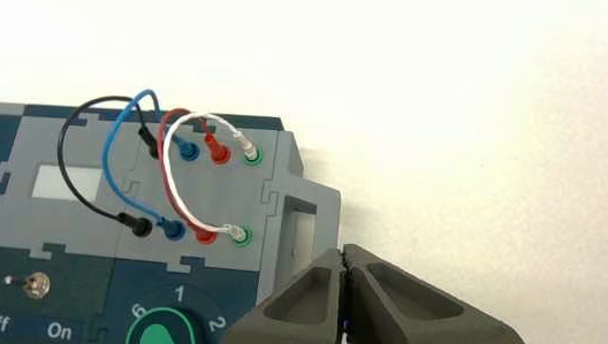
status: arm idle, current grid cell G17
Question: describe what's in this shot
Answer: A dark gripper is over a pale surface next to a grey and dark blue panel with black, blue, red and white cables plugged into it, a toggle switch and a green knob.

Question: Work out how far the silver top toggle switch at pixel x=37, y=285 is from the camera's viewpoint.
Answer: 13.0 inches

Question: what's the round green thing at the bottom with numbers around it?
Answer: It's a rotary selector knob.

Question: What depth does the camera see the point at x=530, y=85 at?
Answer: 15.4 inches

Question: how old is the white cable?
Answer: Can't tell from a photo.

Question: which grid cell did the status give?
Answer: The status gave grid cell G17.

